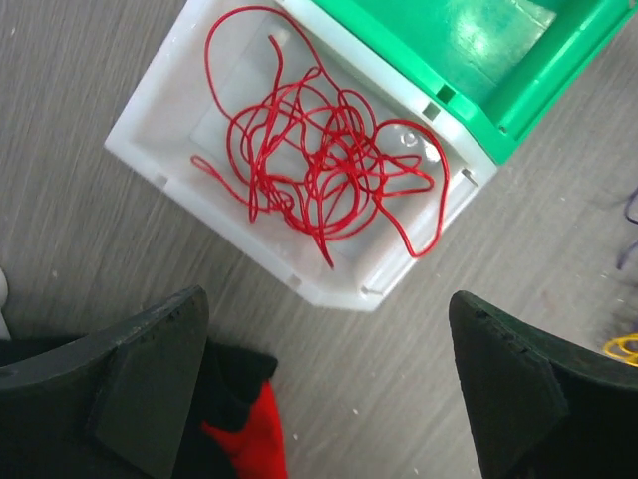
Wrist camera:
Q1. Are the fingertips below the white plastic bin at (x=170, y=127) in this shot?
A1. Yes.

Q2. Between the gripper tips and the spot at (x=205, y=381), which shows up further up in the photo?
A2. The gripper tips.

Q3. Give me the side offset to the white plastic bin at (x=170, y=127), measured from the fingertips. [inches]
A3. Left 3.7 inches.

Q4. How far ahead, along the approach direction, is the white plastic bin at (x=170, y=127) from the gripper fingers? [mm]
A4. 133 millimetres.

